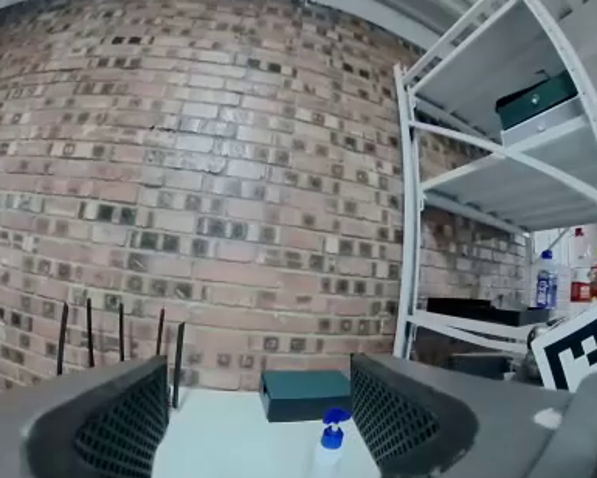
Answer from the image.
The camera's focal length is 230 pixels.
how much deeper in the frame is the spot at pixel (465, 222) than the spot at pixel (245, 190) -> 10.7 inches
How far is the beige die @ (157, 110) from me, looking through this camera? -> not in this picture
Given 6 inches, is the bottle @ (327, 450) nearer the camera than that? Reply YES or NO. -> NO
